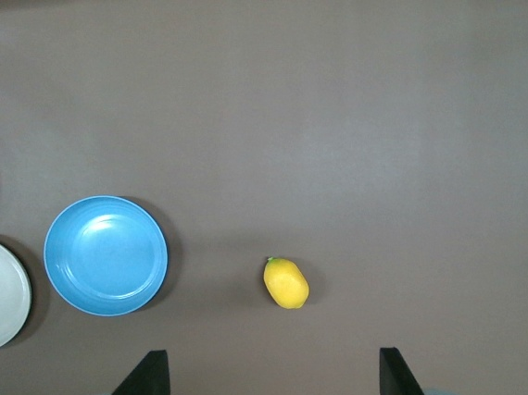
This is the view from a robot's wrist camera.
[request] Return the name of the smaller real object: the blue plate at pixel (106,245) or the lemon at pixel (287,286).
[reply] The lemon
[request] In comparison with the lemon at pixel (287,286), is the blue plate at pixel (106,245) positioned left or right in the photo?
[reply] Left
